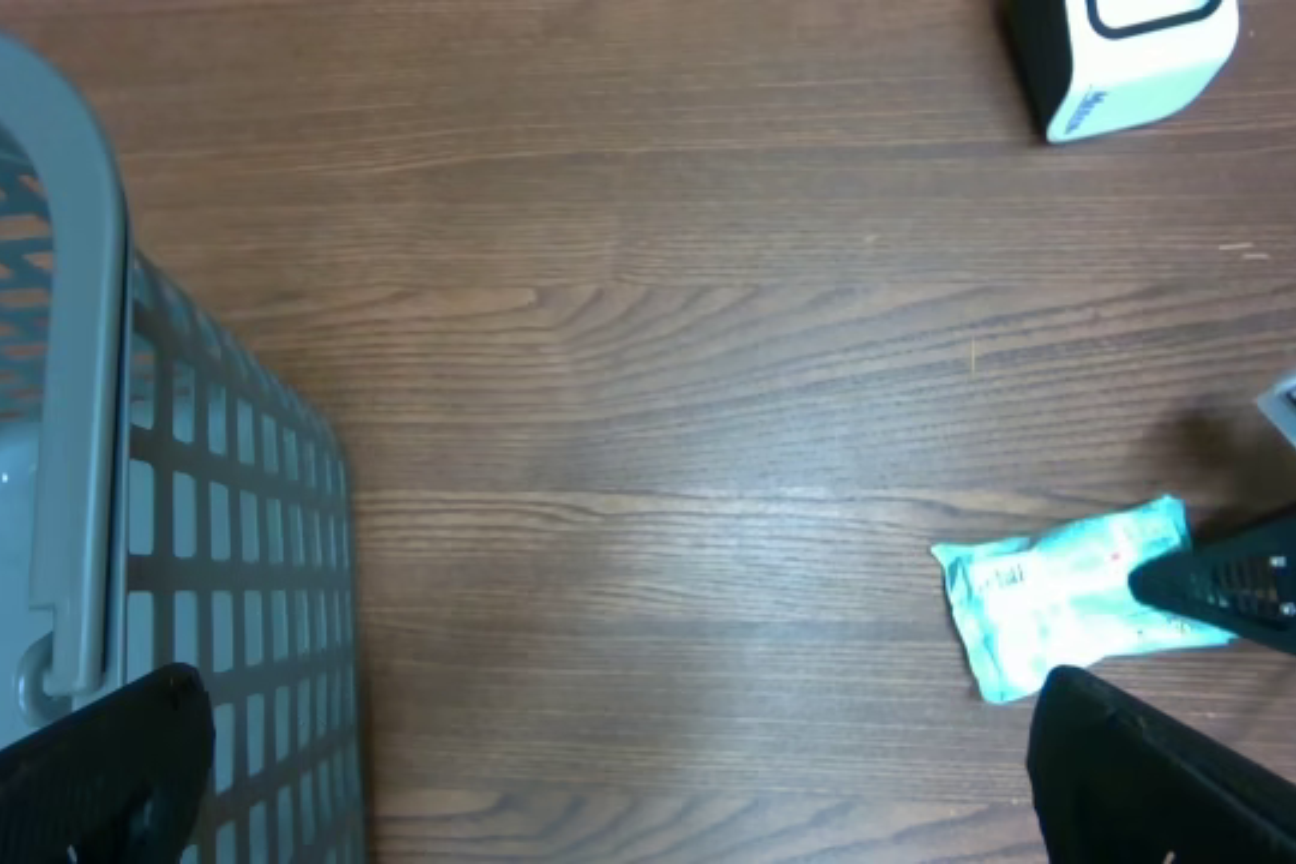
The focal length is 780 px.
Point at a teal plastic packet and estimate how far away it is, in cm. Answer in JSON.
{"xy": [1050, 613], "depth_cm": 41.1}
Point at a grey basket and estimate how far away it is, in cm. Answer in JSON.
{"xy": [94, 478], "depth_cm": 16.7}
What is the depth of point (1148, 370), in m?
0.437
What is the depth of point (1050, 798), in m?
0.088
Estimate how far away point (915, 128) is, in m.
0.474
